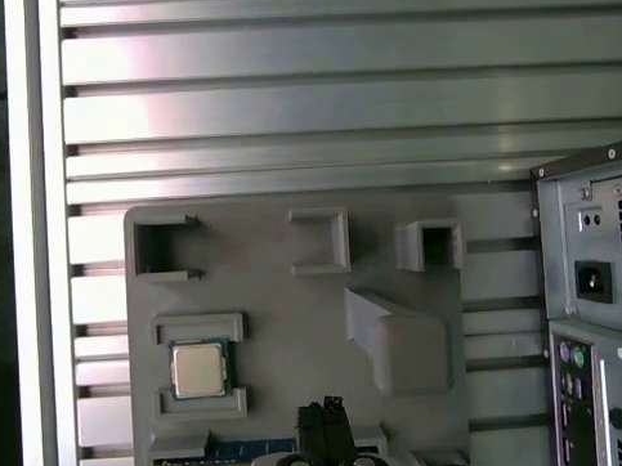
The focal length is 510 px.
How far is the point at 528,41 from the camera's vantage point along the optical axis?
357 millimetres

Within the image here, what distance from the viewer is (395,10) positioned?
351 mm

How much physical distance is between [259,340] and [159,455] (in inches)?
3.58

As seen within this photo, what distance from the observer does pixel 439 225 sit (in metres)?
0.305

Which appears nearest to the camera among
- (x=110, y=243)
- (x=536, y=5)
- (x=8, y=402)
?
(x=110, y=243)

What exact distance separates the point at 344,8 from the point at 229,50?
84 mm

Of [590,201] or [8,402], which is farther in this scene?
[8,402]

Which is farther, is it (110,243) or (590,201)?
(110,243)

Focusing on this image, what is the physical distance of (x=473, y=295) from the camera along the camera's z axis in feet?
1.149

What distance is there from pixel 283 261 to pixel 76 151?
6.25 inches

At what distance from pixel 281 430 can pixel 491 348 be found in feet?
0.497

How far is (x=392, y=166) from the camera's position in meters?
0.348

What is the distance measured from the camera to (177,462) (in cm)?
30.3

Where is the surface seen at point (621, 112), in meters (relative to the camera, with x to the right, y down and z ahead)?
(0.217, -0.084, 0.360)

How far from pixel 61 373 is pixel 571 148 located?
0.379 m

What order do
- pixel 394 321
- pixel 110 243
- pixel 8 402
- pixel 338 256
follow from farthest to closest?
pixel 8 402 → pixel 110 243 → pixel 338 256 → pixel 394 321

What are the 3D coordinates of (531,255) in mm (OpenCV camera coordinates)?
(150, 15, 353)

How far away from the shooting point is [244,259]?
33.3 cm

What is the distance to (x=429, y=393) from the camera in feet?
0.647

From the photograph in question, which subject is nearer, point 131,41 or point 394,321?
point 394,321

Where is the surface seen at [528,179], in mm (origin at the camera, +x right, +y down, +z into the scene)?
(150, -37, 355)

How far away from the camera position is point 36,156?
33.4 centimetres

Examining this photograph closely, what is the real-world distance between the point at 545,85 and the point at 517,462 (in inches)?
10.20
